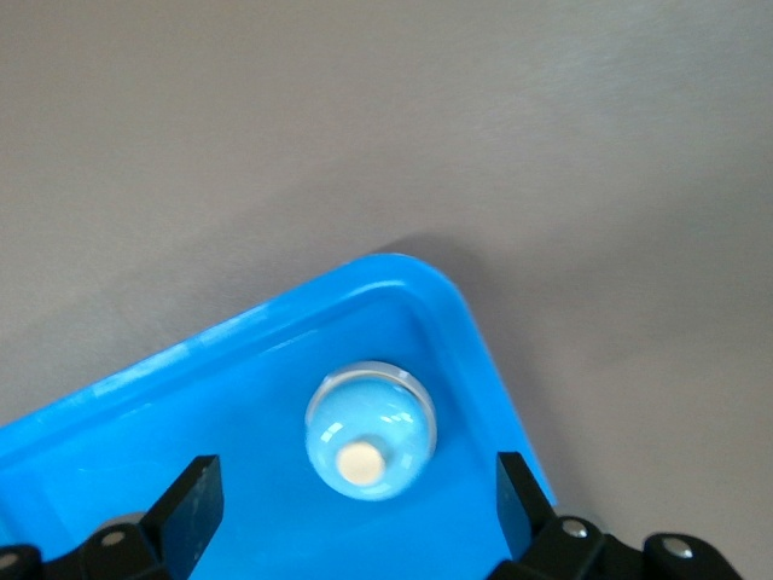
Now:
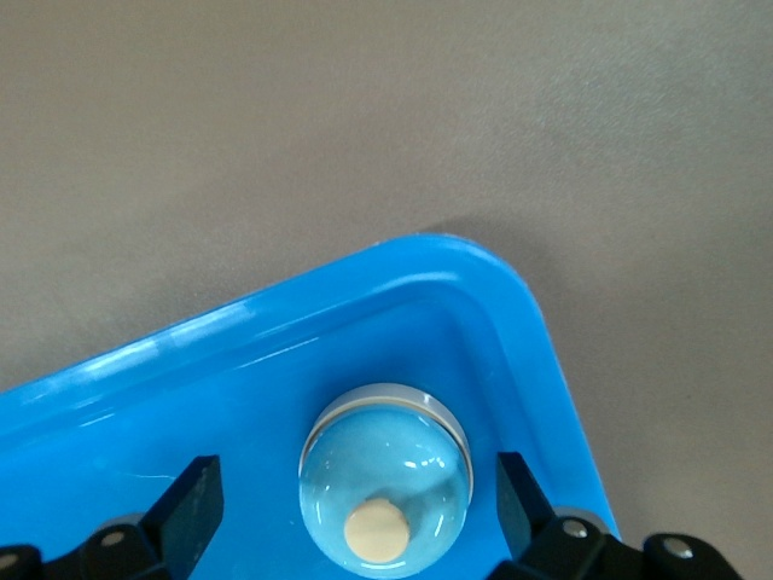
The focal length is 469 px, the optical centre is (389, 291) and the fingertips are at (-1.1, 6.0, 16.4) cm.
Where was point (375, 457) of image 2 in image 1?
[358, 413]
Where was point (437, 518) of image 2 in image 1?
[407, 455]
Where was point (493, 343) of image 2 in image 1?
[436, 330]
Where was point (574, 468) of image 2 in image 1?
[504, 425]
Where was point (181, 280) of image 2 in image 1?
[211, 294]
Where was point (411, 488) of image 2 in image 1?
[385, 434]
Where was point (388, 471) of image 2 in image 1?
[368, 423]
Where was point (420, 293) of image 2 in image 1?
[384, 294]
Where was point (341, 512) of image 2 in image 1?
[337, 453]
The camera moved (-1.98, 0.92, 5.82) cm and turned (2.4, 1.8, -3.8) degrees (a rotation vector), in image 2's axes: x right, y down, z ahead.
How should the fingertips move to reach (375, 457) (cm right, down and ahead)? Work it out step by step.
In image 1: (358, 413)
Lens distortion: small
With the camera's turn undone = (358, 413) rotated by (-2.4, -1.8, 3.8) degrees = (334, 432)
Parallax in x = 334 - 375 = -41 px
Pixels from centre = 334 - 389 = -55 px
Depth = (focal length * move right - pixels from centre * move ahead) / parallax = (469 * (-1.98) - (-55) * 5.82) / (-41) = (-928.62 - (-320.1)) / (-41) = -608.52 / (-41) = 14.8 cm
Right of the camera = (x - centre x) * depth / focal length = (375 - 389) * 14.8 / 469 = -0.4 cm
Down from the camera = (y - centre y) * depth / focal length = (457 - 291) * 14.8 / 469 = 5.2 cm
From the fingertips = (right, down, depth) - fingertips = (-0.4, 5.2, 14.8) - (-1.1, 6.0, 16.4) = (0.7, -0.8, -1.6) cm
Is that point where the fingertips would close? yes
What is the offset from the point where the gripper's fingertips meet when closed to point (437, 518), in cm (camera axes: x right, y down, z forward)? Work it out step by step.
In image 1: (407, 455)
Lens distortion: small
With the camera's turn undone = (407, 455) rotated by (-2.4, -1.8, 3.8) degrees = (381, 478)
Parallax in x = 381 - 437 = -56 px
Pixels from centre = 381 - 389 = -8 px
Depth = (focal length * move right - pixels from centre * move ahead) / parallax = (469 * (-1.98) - (-8) * 5.82) / (-56) = (-928.62 - (-46.56)) / (-56) = -882.06 / (-56) = 15.8 cm
Right of the camera = (x - centre x) * depth / focal length = (437 - 389) * 15.8 / 469 = 1.6 cm
Down from the camera = (y - centre y) * depth / focal length = (518 - 291) * 15.8 / 469 = 7.6 cm
From the fingertips = (right, down, depth) - fingertips = (1.6, 7.6, 15.8) - (-1.1, 6.0, 16.4) = (2.7, 1.6, -0.6) cm
Is that point where the fingertips would close? maybe
